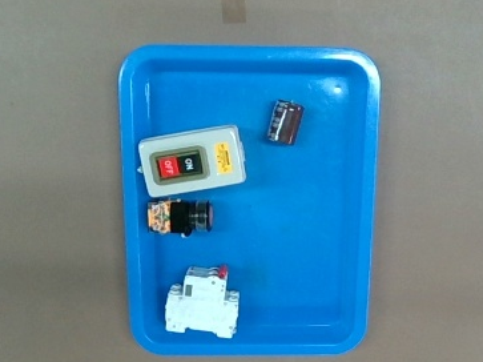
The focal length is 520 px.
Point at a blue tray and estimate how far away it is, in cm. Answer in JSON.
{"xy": [292, 233], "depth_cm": 58.4}
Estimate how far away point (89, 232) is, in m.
0.58
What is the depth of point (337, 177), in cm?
56.9
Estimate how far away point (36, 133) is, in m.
0.55
